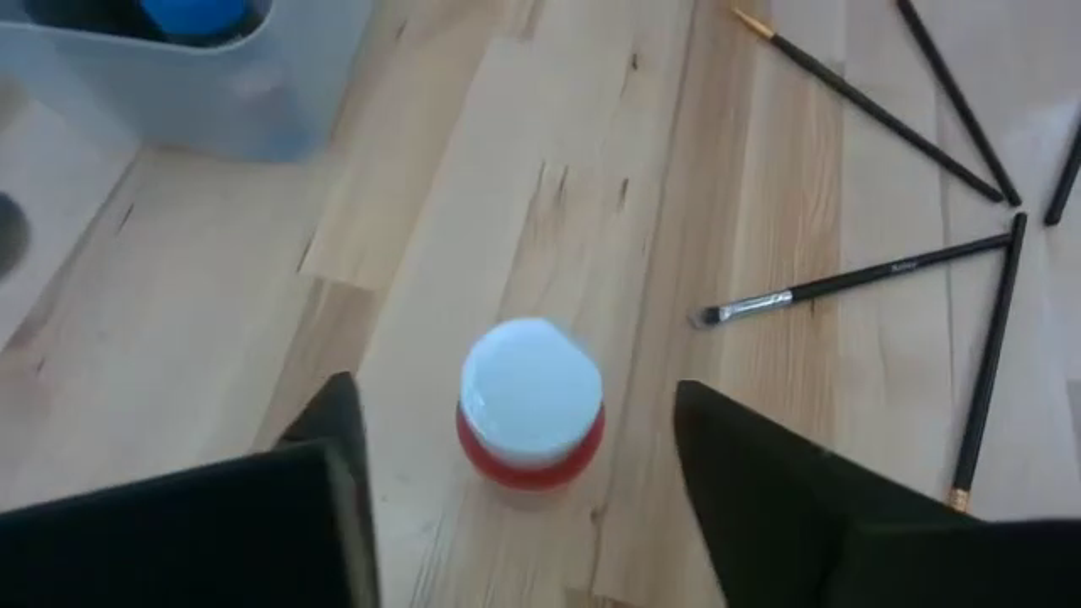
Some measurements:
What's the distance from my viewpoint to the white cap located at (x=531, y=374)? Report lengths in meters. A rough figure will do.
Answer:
Close to 0.10 meters.
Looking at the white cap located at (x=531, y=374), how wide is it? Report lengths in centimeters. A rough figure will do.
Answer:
3 centimeters wide.
